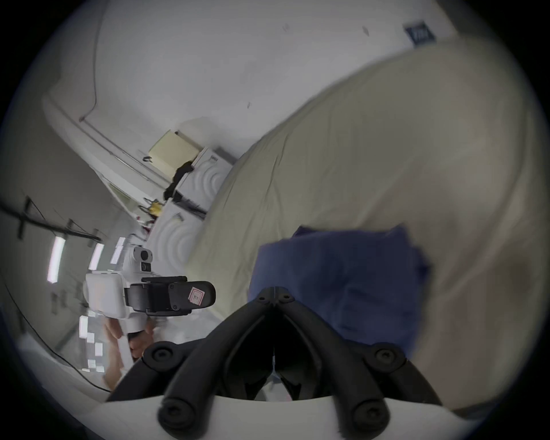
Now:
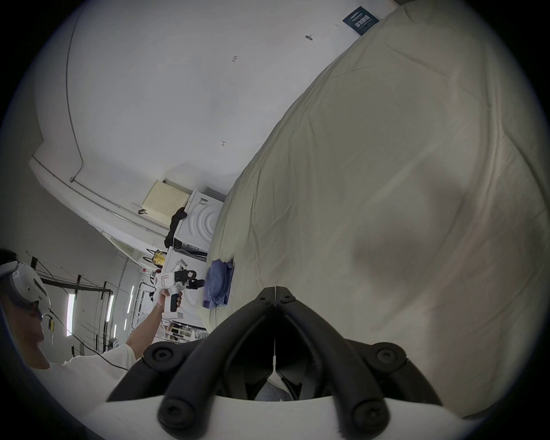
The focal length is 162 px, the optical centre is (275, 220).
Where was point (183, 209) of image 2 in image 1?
[190, 163]
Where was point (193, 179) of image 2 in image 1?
[207, 136]
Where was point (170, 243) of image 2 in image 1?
[170, 195]
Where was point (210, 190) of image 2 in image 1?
[222, 151]
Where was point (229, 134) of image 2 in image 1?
[257, 96]
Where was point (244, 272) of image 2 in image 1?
[256, 230]
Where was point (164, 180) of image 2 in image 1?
[176, 132]
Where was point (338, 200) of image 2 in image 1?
[393, 166]
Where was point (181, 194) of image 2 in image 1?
[191, 149]
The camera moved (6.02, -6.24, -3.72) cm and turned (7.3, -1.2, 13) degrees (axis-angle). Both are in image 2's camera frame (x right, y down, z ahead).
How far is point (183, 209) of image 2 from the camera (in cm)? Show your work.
In image 1: (190, 163)
Lens distortion: too large to triangulate
Depth ≈ 139.5 cm
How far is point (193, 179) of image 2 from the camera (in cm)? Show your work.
In image 1: (207, 136)
Lens distortion: too large to triangulate
Depth ≈ 159.1 cm
